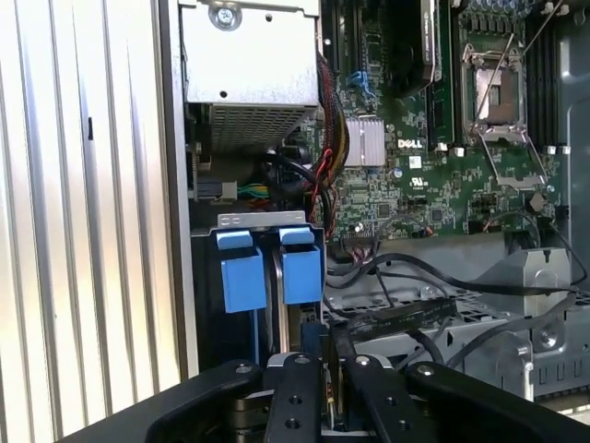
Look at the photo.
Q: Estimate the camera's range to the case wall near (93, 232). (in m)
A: 0.305
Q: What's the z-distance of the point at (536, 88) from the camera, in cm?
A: 38.6
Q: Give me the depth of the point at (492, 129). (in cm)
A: 36.9
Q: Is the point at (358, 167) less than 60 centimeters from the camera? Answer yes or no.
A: yes
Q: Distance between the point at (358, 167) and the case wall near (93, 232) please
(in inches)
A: 9.3
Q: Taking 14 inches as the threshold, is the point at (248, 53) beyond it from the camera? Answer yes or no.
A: no
